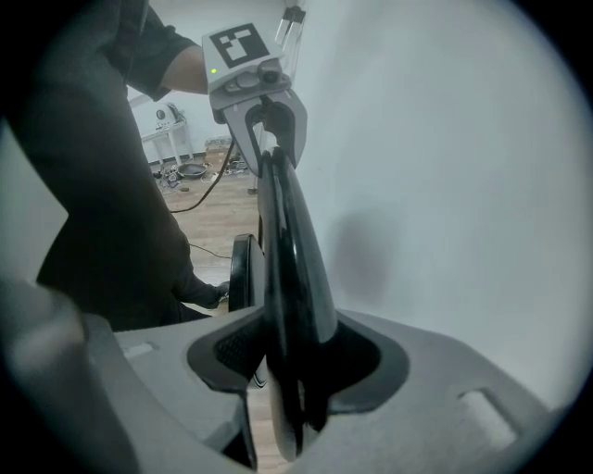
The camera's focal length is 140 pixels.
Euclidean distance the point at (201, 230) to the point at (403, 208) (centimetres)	147.8
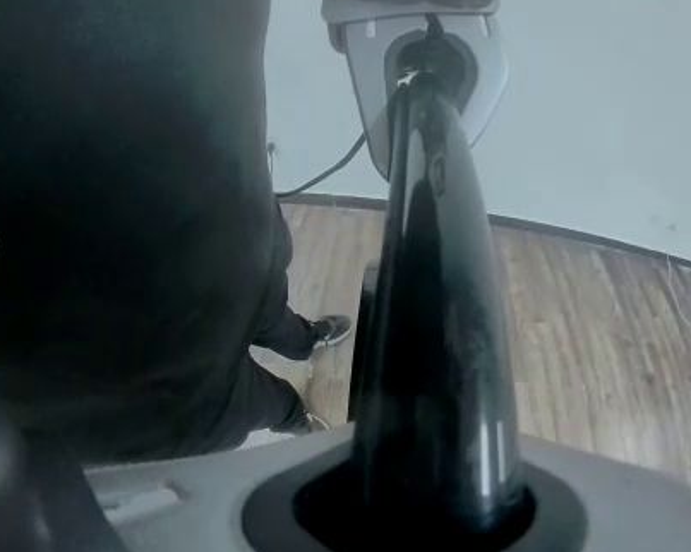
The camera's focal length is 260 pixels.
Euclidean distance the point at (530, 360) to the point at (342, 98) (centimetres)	135.0
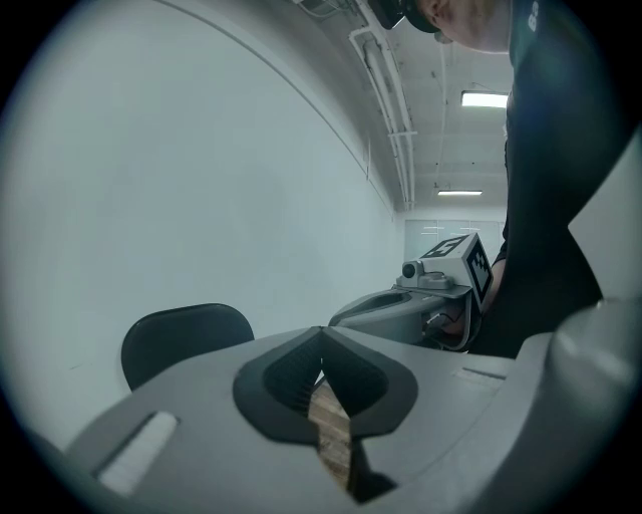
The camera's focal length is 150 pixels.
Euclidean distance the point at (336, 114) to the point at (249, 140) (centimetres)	102.7
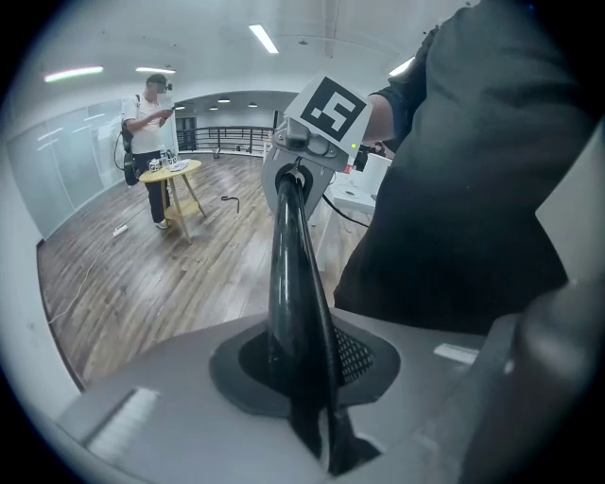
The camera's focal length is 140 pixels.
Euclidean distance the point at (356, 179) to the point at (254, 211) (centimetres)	136.1
